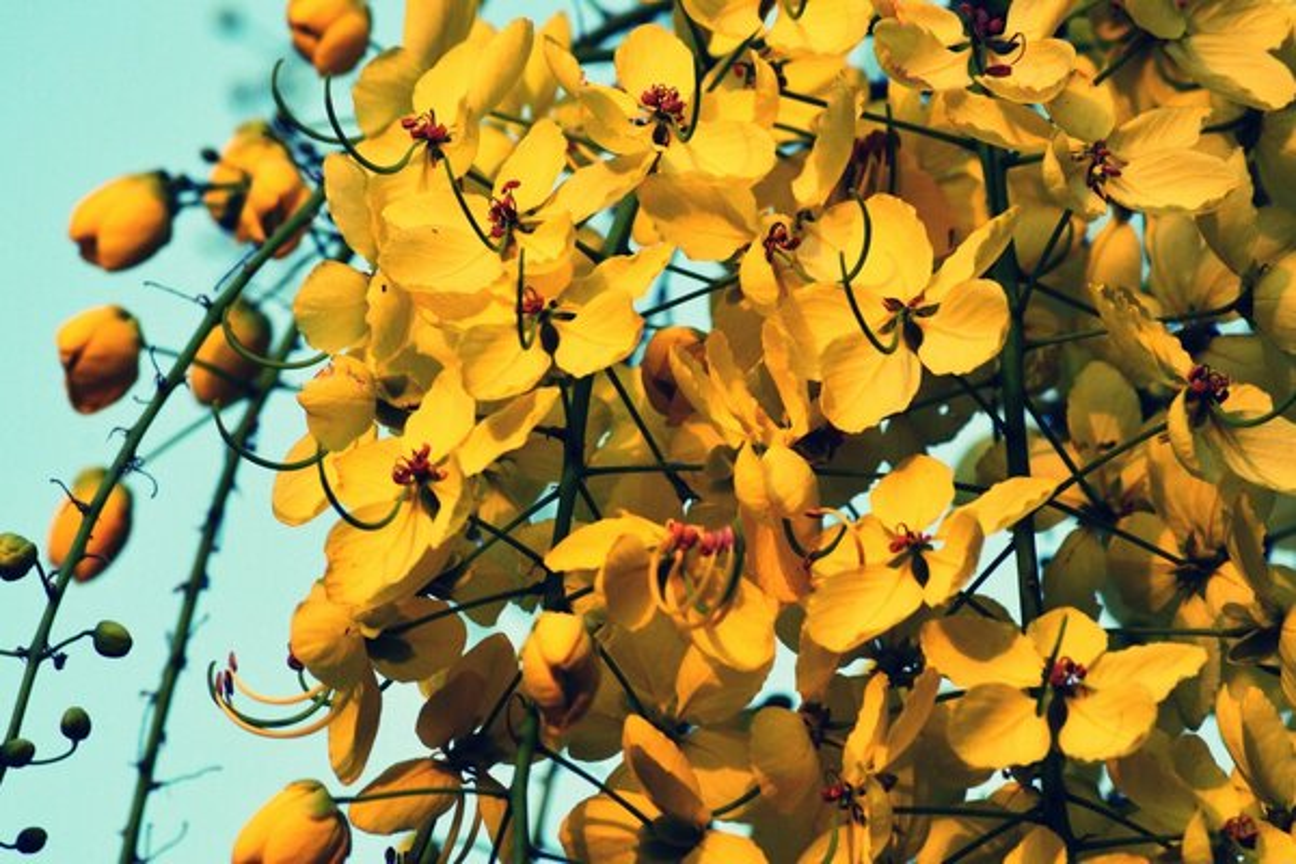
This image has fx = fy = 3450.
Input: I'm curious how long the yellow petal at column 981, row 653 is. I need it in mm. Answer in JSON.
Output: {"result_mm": 20}
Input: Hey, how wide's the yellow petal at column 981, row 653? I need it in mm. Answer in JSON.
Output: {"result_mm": 11}
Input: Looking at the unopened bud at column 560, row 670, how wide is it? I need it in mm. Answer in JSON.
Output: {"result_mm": 12}
